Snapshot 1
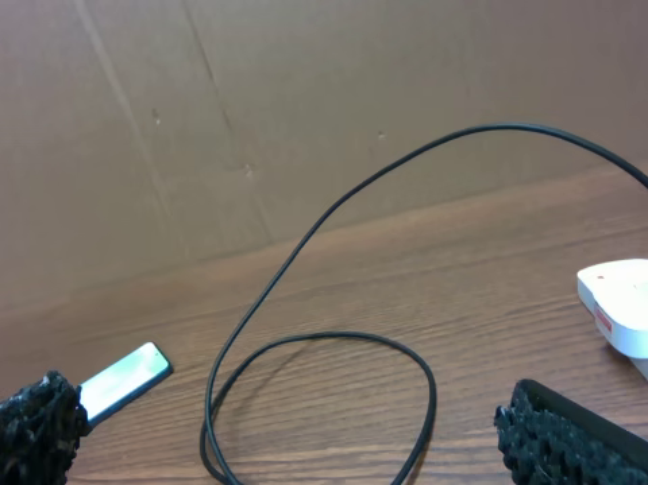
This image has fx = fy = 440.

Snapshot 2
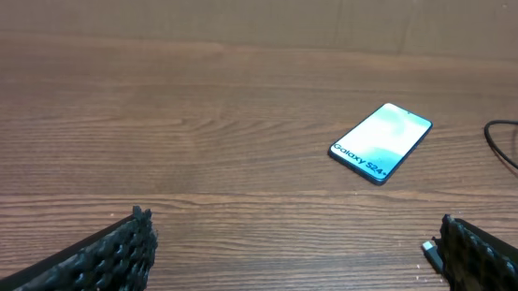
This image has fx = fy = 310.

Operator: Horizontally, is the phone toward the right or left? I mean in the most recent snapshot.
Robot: Right.
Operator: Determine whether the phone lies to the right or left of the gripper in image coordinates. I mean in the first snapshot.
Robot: Left.
